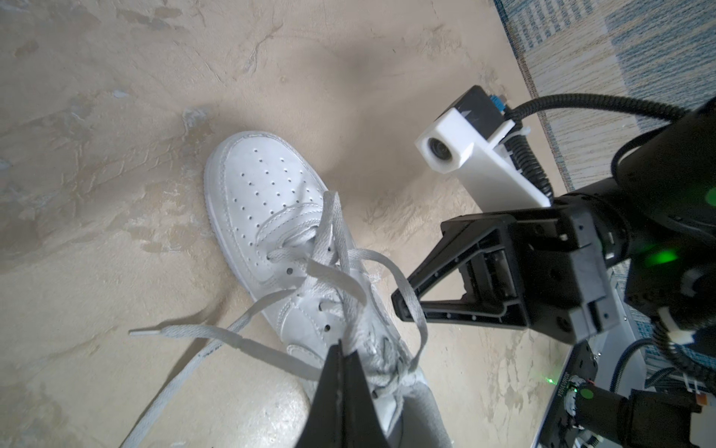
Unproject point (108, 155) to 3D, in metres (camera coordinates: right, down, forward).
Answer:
(-0.164, -0.040, 0.174)

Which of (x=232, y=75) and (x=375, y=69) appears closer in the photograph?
(x=232, y=75)

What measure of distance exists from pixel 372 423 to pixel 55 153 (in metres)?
0.23

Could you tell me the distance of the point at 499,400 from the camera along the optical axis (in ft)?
1.11

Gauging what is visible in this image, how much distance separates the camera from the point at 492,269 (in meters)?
0.16

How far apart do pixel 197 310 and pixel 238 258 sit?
62 mm

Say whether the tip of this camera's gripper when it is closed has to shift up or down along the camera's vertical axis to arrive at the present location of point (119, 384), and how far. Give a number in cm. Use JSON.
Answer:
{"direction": "down", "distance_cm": 5.4}

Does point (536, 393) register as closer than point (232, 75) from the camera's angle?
No

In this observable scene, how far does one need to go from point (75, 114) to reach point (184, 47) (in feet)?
0.29

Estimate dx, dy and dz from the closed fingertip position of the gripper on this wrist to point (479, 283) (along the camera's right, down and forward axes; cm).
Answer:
(9.3, -0.9, 7.5)

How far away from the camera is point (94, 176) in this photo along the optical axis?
170 millimetres

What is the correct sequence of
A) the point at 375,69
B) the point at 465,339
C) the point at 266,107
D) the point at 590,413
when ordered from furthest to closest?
1. the point at 590,413
2. the point at 465,339
3. the point at 375,69
4. the point at 266,107

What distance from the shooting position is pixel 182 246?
18.9cm

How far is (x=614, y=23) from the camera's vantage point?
38.7cm

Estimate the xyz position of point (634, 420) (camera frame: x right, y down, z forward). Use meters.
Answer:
(0.382, 0.250, 0.329)

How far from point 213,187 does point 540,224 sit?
0.21 m

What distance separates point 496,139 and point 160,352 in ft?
0.87

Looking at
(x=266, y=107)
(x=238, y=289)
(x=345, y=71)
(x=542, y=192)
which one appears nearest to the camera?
(x=542, y=192)

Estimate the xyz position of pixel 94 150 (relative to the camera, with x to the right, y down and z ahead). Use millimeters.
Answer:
(-171, -42, 171)

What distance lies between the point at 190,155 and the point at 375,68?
21.9 cm

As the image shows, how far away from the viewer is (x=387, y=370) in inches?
5.39

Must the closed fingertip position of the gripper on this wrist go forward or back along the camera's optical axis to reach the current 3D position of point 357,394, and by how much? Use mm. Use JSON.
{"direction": "back", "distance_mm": 25}

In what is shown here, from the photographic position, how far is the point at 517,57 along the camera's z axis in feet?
1.63

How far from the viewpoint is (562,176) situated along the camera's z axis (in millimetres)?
541

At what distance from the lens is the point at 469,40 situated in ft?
1.26

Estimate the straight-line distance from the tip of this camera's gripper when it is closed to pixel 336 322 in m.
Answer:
0.05

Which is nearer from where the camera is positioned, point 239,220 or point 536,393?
point 239,220
